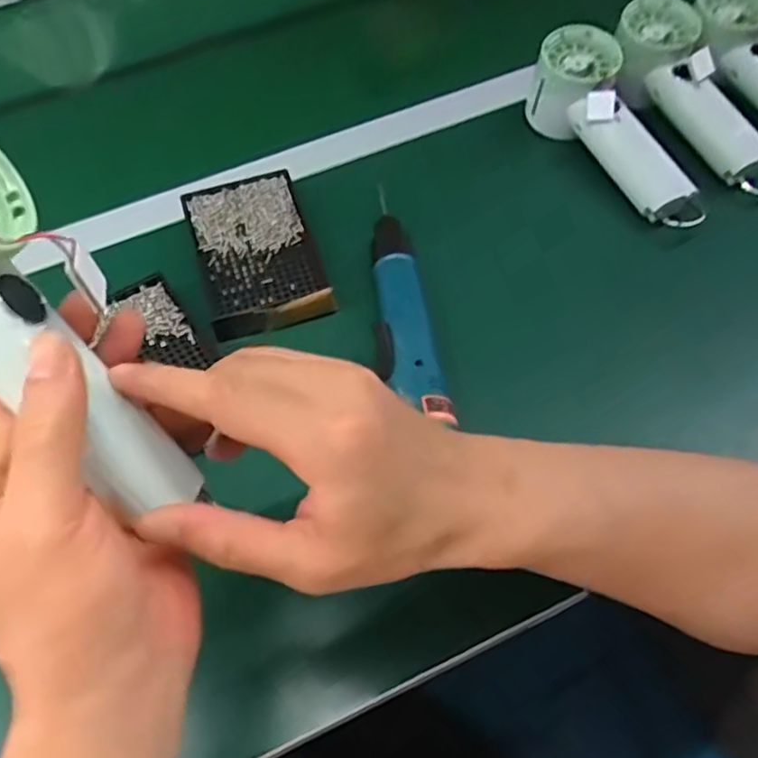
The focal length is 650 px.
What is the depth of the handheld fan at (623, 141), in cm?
51.9
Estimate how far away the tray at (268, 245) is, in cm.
49.2
